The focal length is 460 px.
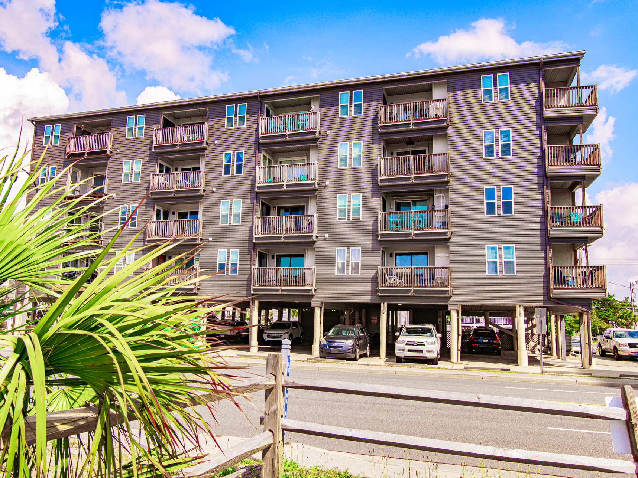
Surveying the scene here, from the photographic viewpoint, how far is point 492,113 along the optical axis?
25445 millimetres

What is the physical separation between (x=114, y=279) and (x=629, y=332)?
116 ft

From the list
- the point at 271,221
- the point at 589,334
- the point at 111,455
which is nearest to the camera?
the point at 111,455

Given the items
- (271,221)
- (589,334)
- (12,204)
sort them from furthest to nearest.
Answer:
(271,221) > (589,334) > (12,204)

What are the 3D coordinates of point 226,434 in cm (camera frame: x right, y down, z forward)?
(-158, 333, 776)

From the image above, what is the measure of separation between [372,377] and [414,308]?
19219mm

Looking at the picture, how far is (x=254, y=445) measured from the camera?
14.1 ft

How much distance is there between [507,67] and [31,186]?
27.1 meters

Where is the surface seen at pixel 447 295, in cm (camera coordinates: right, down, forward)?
(672, 299, 2426)

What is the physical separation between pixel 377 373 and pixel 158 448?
17322 millimetres

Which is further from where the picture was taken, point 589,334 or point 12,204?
point 589,334

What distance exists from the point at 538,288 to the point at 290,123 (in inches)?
665

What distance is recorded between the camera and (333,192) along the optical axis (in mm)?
27324

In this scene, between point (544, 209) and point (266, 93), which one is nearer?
point (544, 209)

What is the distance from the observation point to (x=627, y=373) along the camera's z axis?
1992 centimetres

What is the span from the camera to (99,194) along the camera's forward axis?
2755cm

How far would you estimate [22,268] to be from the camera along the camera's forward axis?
109 inches

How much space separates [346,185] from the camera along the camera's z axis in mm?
27113

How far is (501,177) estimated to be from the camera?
24.8 meters

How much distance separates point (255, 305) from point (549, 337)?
24103mm

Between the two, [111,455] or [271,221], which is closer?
[111,455]

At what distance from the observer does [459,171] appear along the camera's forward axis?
2543cm

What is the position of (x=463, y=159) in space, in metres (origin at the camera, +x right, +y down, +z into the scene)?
(7.93, -4.37, 25.49)
